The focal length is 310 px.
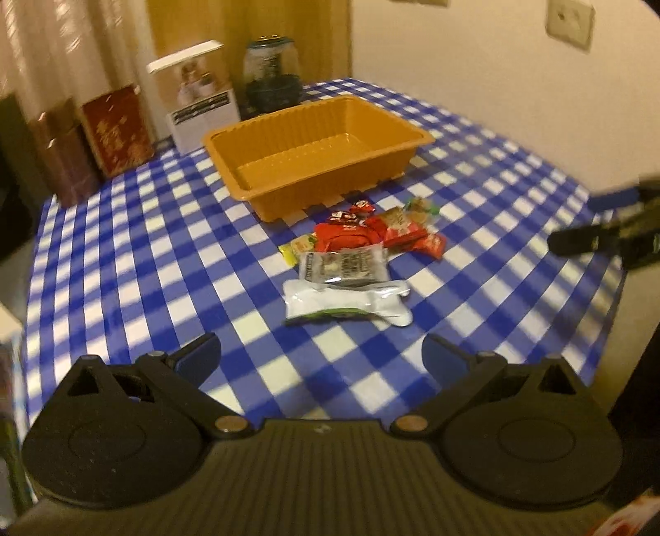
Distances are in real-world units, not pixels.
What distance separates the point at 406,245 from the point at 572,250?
18.2 cm

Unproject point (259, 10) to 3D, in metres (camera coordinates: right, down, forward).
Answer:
(-0.139, -0.556, 0.506)

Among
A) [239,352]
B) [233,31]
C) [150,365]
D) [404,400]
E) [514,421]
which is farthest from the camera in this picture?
[233,31]

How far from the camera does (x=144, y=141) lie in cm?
47.4

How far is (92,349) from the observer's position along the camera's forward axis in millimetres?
248

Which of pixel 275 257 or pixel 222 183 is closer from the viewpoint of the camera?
pixel 275 257

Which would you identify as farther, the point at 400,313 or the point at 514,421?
the point at 400,313

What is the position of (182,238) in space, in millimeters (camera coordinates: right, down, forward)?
(-174, -28, 358)

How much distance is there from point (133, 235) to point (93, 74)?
0.384 metres

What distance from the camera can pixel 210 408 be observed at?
0.064 meters

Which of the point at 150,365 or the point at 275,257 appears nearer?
the point at 150,365

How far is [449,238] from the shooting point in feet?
1.081

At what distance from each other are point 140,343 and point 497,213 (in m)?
0.445

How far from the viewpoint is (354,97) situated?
1.551ft

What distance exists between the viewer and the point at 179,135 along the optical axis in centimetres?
48.4

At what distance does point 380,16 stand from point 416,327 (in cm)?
72.2

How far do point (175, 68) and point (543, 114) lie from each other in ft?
2.126

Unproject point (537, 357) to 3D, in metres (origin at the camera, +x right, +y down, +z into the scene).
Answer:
(0.198, 0.089, 0.222)

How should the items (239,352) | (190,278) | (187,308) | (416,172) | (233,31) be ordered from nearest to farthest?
(239,352) → (187,308) → (190,278) → (416,172) → (233,31)

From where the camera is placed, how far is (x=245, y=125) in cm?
43.2

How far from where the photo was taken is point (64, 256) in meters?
0.345

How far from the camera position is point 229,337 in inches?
10.39

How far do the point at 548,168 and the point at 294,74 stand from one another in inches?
21.23
